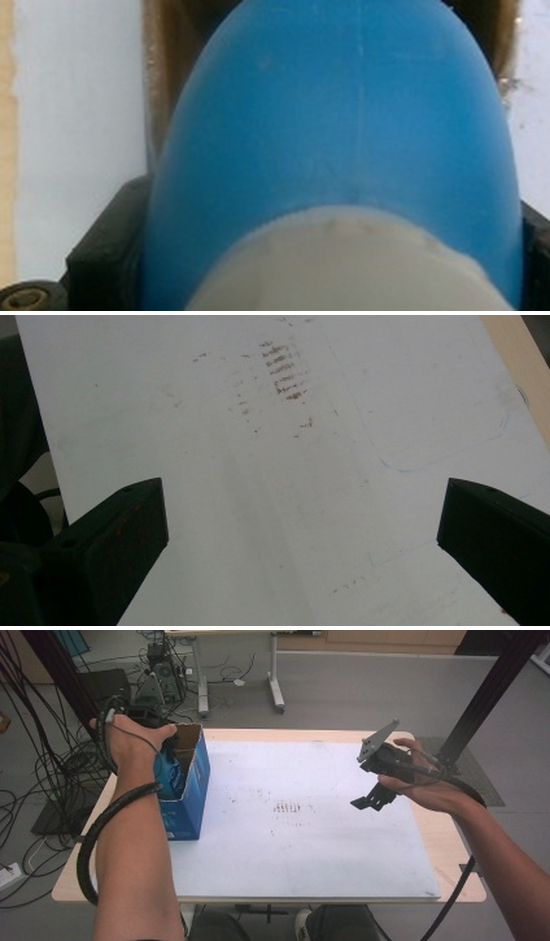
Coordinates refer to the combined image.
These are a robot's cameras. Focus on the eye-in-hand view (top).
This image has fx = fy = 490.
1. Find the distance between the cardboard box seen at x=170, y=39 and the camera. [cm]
14 centimetres
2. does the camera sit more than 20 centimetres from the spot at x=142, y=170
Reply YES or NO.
YES
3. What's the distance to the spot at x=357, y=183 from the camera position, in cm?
7 centimetres
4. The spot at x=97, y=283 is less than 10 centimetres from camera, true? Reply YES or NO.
YES
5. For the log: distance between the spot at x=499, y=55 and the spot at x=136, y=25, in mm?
230 millimetres
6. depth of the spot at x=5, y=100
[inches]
13 inches
